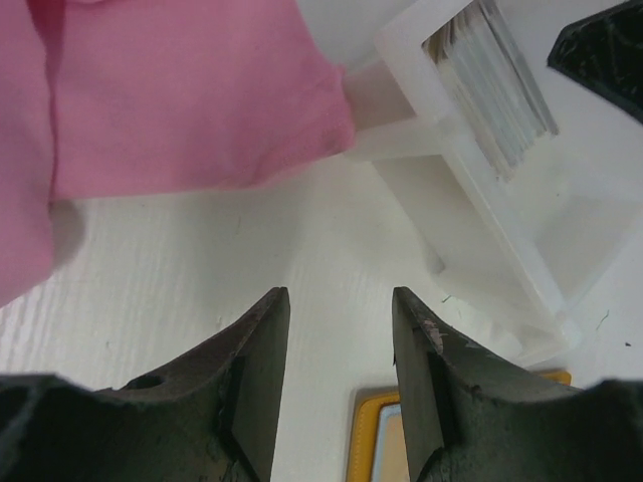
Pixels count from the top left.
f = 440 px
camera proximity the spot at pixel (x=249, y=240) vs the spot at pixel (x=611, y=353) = spot at pixel (x=249, y=240)
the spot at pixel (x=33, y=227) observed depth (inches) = 5.7
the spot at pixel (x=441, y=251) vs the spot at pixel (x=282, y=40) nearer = spot at pixel (x=282, y=40)
